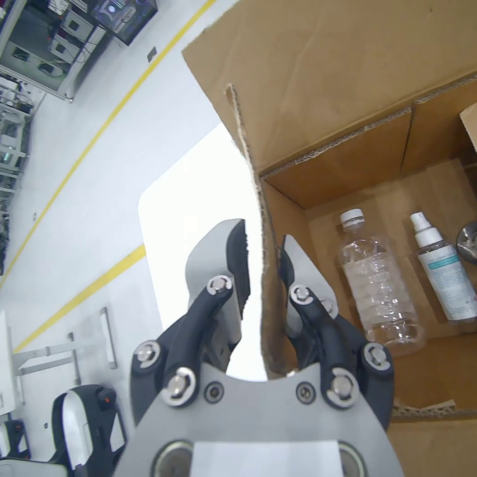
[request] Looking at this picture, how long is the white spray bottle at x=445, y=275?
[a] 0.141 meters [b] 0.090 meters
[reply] [a] 0.141 meters
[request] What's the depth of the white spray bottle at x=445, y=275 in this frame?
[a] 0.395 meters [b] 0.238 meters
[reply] [b] 0.238 meters
